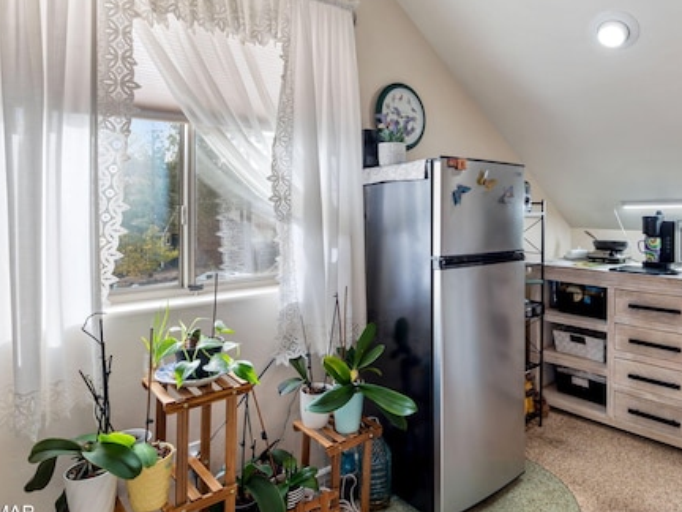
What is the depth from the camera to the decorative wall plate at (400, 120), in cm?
265.2
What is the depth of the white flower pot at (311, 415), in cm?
195.8
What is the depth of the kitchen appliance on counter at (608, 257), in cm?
316.0
